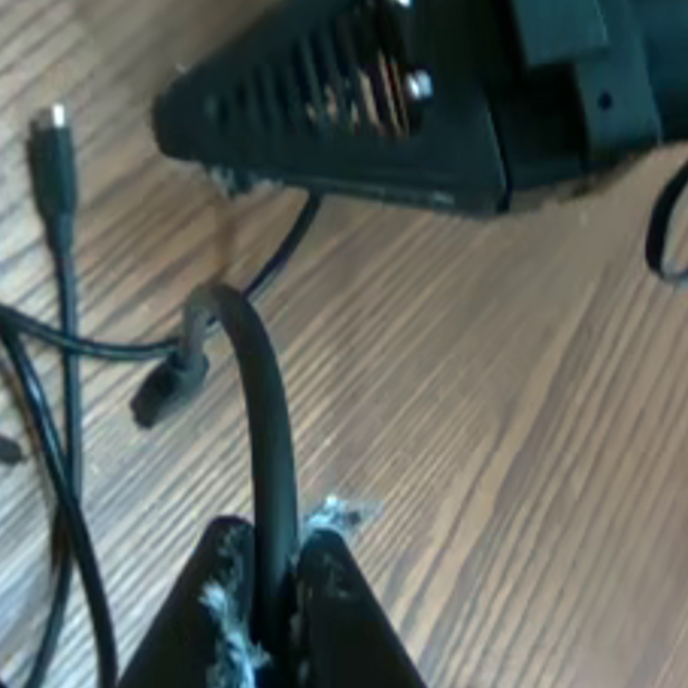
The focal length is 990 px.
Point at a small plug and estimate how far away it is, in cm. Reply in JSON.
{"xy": [177, 377], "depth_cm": 29.3}
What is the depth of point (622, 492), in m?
0.388
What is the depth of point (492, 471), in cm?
35.5
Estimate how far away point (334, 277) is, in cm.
33.6
